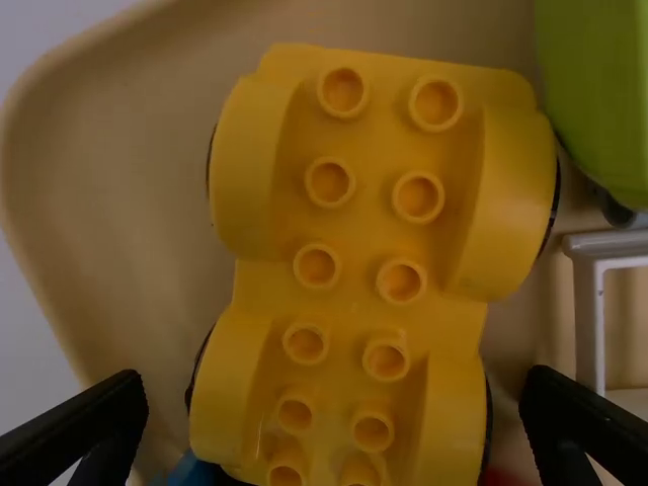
Q: Quick sanity check: the tan tray seen at (122, 193) more than 20 cm out from the camera? (yes/no)
A: no
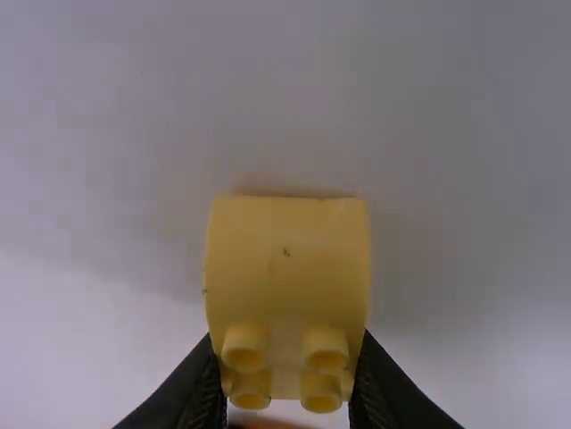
Q: Quick sanity check: the yellow block seen at (287, 263) more than 16 cm out from the camera? (yes/no)
A: no
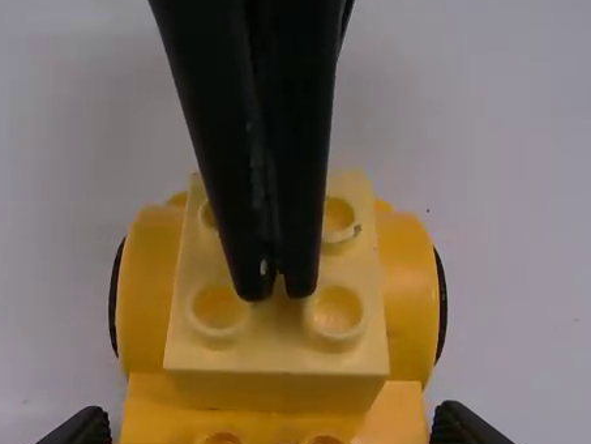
Q: Quick sanity check: the pale block seen at (279, 353) more than 10 cm out from the camera? (yes/no)
A: no
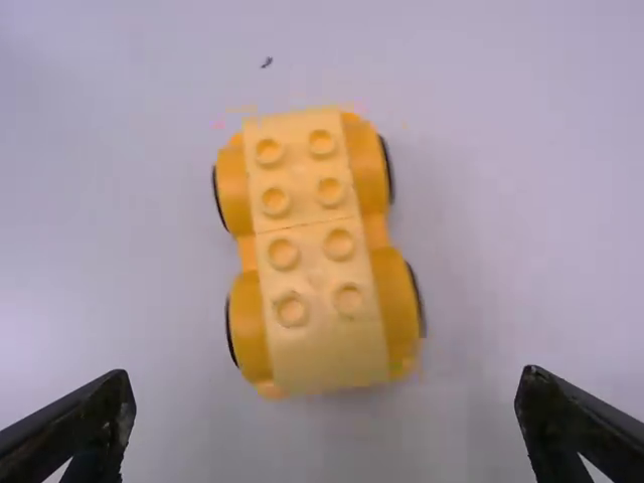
Q: Quick sanity check: the car seen at (313, 253) more than 9 cm out from the camera? (yes/no)
A: yes
